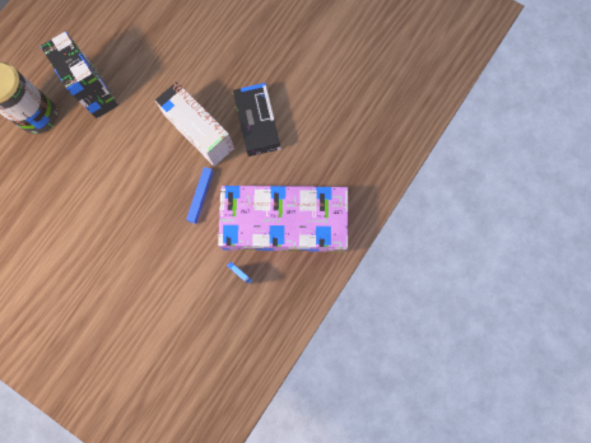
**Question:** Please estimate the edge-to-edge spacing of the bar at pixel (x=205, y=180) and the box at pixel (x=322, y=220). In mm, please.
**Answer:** 29 mm.

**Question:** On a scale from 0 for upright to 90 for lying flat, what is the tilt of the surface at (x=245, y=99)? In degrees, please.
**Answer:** 90 deg.

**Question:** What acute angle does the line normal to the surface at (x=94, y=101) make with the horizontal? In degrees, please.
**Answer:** 0 deg.

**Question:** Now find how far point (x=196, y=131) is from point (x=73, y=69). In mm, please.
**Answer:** 198 mm.

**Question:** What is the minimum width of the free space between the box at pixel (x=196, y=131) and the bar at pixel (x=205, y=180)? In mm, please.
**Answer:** 9 mm.

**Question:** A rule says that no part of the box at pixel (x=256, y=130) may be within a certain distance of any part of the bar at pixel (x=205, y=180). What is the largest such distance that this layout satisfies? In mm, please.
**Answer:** 62 mm.

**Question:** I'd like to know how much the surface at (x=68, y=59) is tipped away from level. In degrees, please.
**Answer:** 0 deg.

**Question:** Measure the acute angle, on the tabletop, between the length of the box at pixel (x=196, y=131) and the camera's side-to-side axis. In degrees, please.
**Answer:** 46 deg.

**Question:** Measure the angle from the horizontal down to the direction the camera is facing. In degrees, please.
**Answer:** 78 deg.

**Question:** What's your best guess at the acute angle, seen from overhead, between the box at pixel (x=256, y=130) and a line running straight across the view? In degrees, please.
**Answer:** 77 deg.

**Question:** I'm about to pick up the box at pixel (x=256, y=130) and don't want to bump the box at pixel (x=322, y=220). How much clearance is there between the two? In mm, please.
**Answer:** 62 mm.

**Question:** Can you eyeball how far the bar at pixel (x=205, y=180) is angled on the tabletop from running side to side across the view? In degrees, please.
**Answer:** 74 deg.

